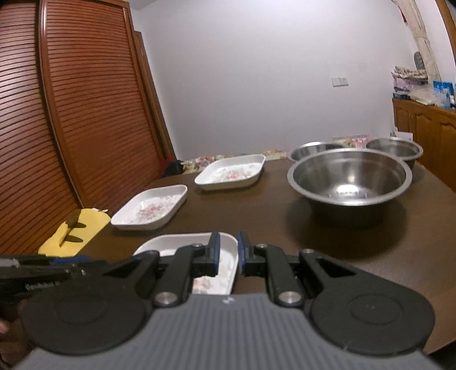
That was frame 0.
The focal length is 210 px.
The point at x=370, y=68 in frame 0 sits 1.54 m from the camera.
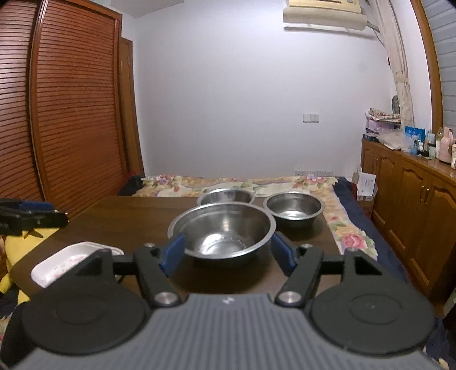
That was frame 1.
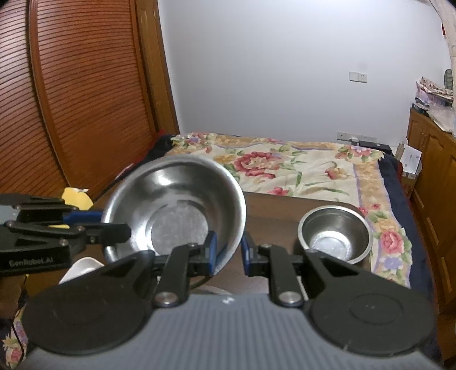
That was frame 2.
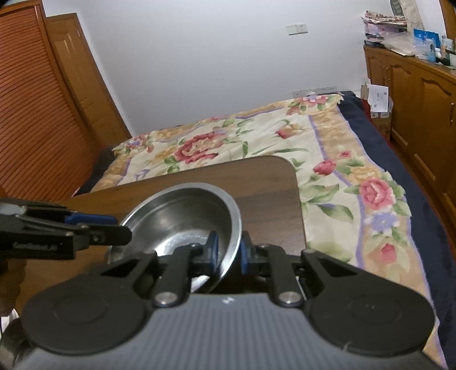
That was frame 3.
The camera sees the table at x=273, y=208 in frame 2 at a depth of 0.44 m.
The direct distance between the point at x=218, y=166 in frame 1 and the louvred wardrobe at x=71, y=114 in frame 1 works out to 1.68 m.
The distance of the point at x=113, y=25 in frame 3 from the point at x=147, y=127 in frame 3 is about 1.28 m.
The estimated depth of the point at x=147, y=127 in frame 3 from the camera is 2.21 m.
